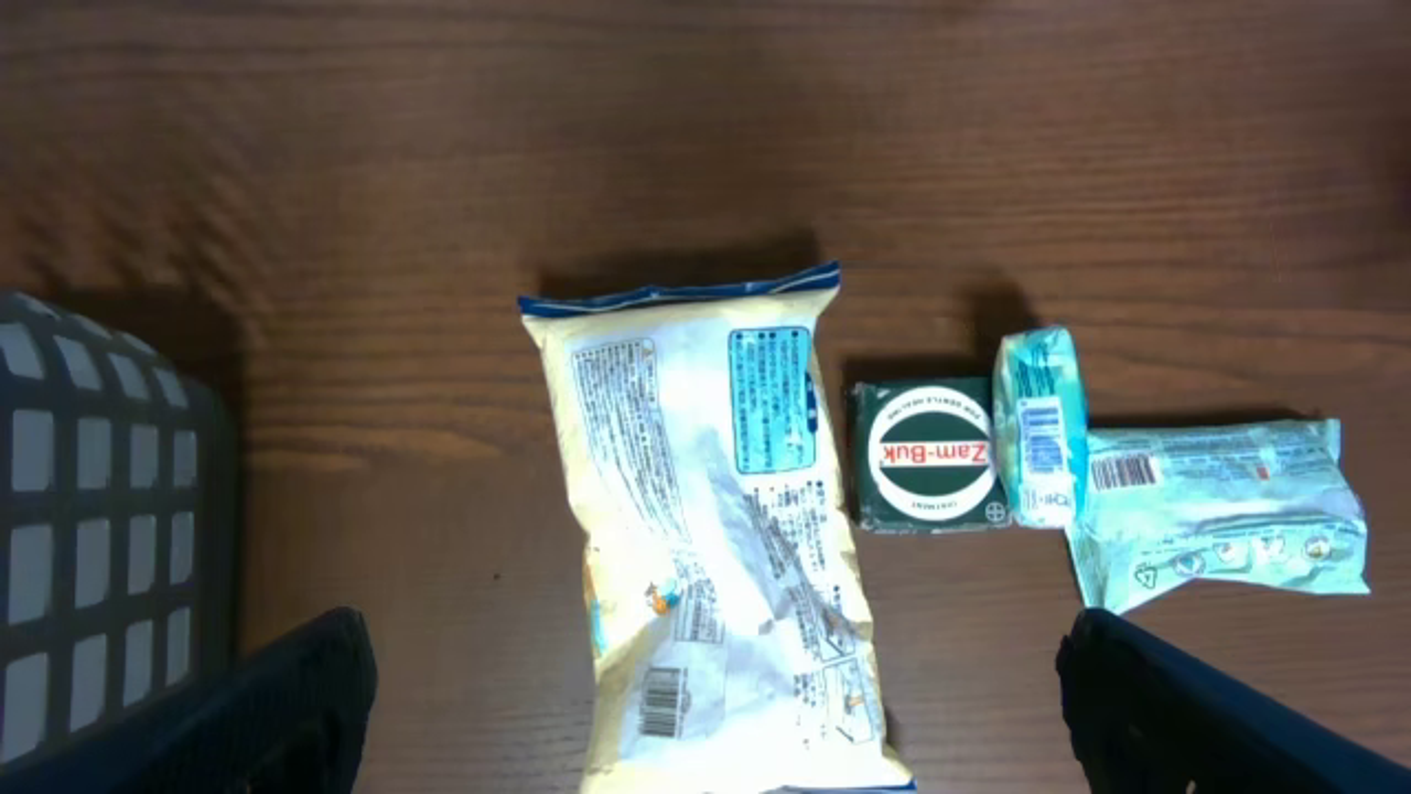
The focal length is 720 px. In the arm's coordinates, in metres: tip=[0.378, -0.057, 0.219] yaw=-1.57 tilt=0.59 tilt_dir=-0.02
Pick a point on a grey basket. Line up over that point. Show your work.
Grey basket: pixel (115, 428)
Going straight down, the gripper lands at: (700, 549)
Gap right in the image ≈ -0.193 m
Gap up in the image ≈ 0.041 m
Image right, in the arm's axes = (cos(yaw), sin(yaw)) = (cos(-1.57), sin(-1.57)) = (0.001, -1.000)
Image up, in the arm's axes = (-sin(yaw), cos(yaw)) = (1.000, 0.001)
Move = gap right · image right + gap up · image up = -0.193 · (0.001, -1.000) + 0.041 · (1.000, 0.001) = (0.041, 0.193) m
New position = tip + move = (0.378, -0.057) + (0.041, 0.193) = (0.419, 0.136) m
Distance to move = √(0.041² + 0.193²) = 0.197 m
Lined up already (within 0.02 m)? 0.197 ≥ 0.02, so no
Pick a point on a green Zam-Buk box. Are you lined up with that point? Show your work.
Green Zam-Buk box: pixel (922, 448)
Going straight down, the gripper lands at: (700, 549)
Gap right in the image ≈ 0.092 m
Gap up in the image ≈ 0.041 m
Image right, in the arm's axes = (cos(yaw), sin(yaw)) = (cos(-1.57), sin(-1.57)) = (0.001, -1.000)
Image up, in the arm's axes = (-sin(yaw), cos(yaw)) = (1.000, 0.001)
Move = gap right · image right + gap up · image up = 0.092 · (0.001, -1.000) + 0.041 · (1.000, 0.001) = (0.041, -0.092) m
New position = tip + move = (0.378, -0.057) + (0.041, -0.092) = (0.419, -0.149) m
Distance to move = √(0.041² + (-0.092)²) = 0.101 m
Lined up (within 0.02 m)? 0.101 ≥ 0.02, so no
